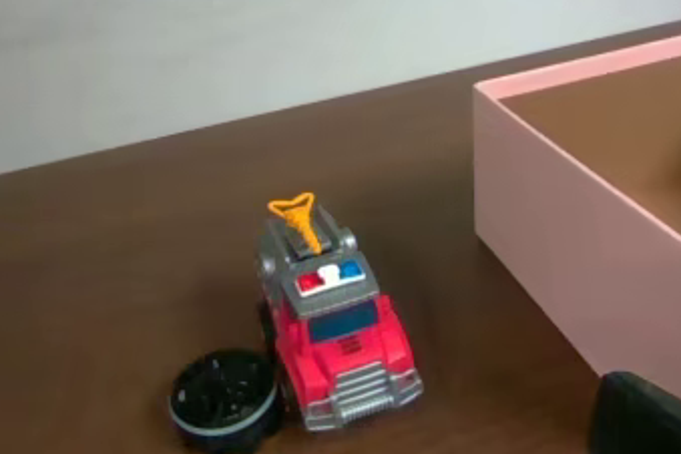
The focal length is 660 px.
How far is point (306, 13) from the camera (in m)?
0.60
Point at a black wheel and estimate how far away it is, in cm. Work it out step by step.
Position in the image: (225, 396)
Edges: (169, 411), (279, 396)
Apparent size = √((279 − 169)² + (411 − 396)²) = 111 px
Physical size ≈ 5.2 cm
Distance = focal length × physical size / apparent size = 660 × 5.2 / 111 = 30.9 cm
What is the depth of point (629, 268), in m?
0.26
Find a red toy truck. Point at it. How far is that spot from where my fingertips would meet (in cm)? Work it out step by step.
Where the fingertips would meet: at (280, 411), depth ≈ 9.5 cm
Red toy truck: at (332, 326), depth ≈ 28.6 cm
Forward = object depth − fingertip depth = 28.6 − 9.5 = 19.1 cm
Right of the fingertips ≈ 2.1 cm
Down from the fingertips ≈ 3.0 cm
Distance = √(forward² + right² + down²) = √(19.1² + 2.1² + 3.0²) = 19.4 cm
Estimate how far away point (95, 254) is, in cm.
46.6
